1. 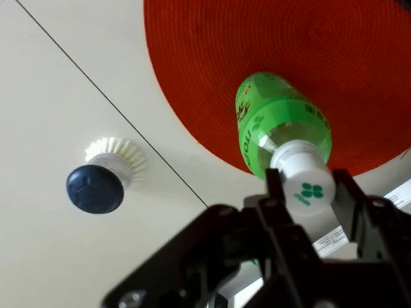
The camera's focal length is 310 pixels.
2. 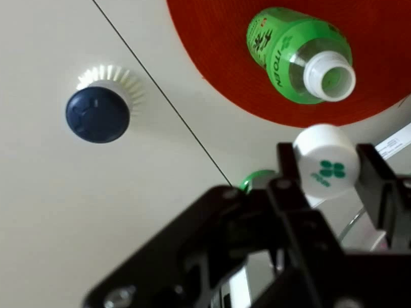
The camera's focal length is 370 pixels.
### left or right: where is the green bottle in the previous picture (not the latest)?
right

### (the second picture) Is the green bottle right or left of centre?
right

